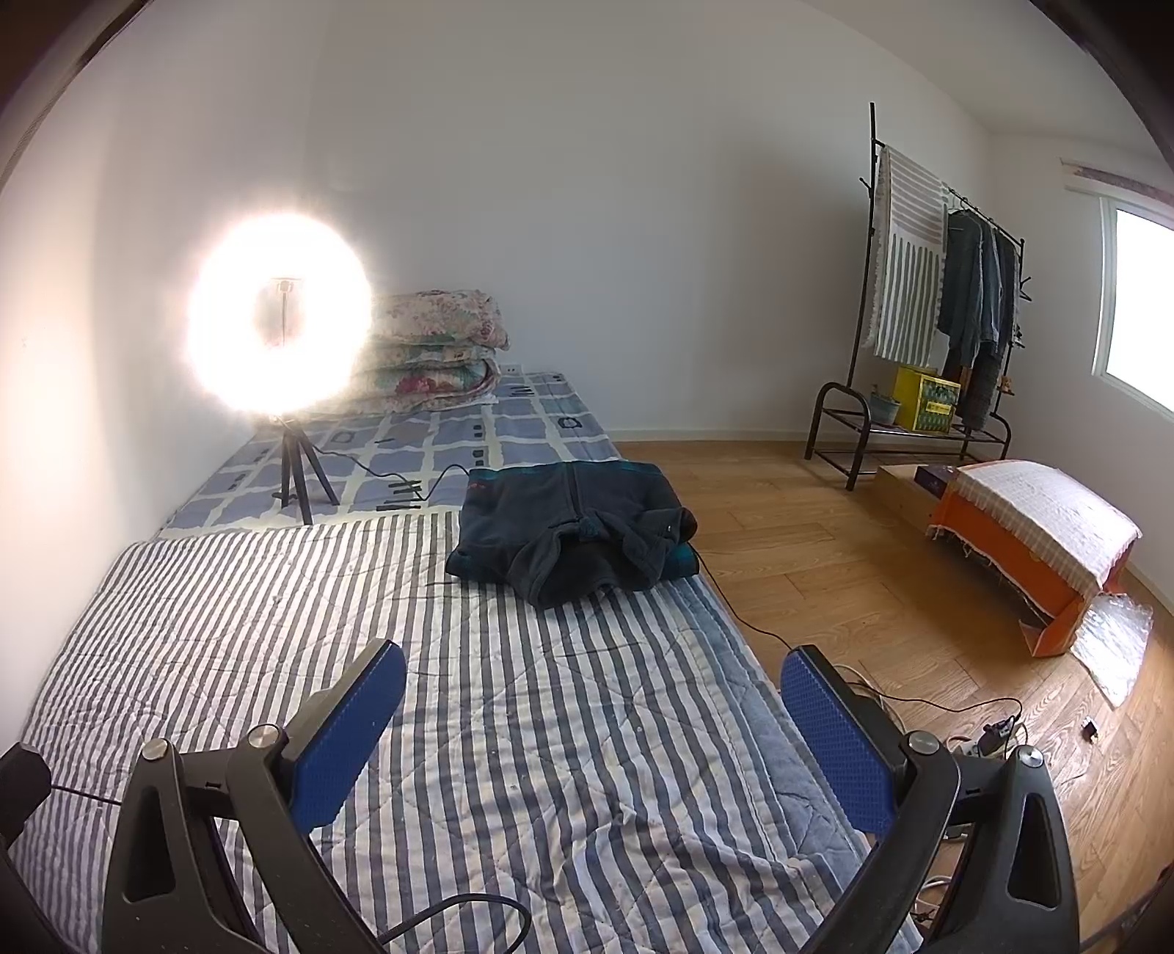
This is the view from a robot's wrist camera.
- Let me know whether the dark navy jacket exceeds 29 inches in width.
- nope
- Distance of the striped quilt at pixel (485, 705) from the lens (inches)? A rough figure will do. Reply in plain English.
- It's 15 inches away.
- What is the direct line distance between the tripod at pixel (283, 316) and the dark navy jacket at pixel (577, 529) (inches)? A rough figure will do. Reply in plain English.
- Best guess: 27 inches.
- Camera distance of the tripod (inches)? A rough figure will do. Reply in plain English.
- 25 inches or so.
